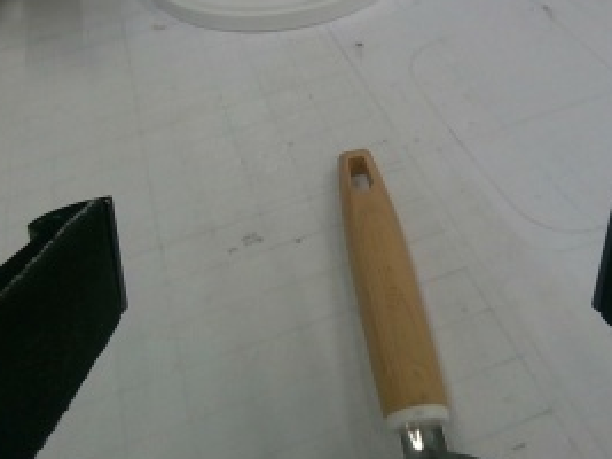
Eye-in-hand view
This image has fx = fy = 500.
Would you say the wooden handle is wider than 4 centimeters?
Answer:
No
